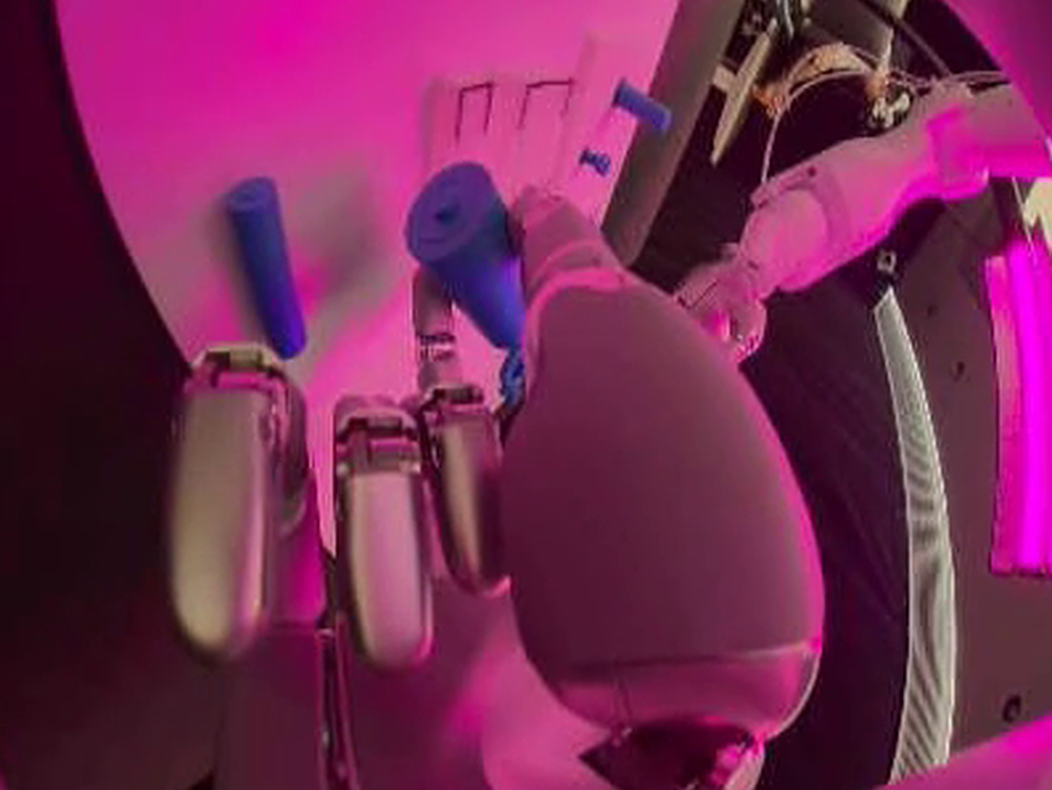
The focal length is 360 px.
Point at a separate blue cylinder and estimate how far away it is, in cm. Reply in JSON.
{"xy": [249, 204], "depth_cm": 7.3}
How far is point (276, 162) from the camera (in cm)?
8.5
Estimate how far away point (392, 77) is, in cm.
10.2
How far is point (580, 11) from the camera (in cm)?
15.6
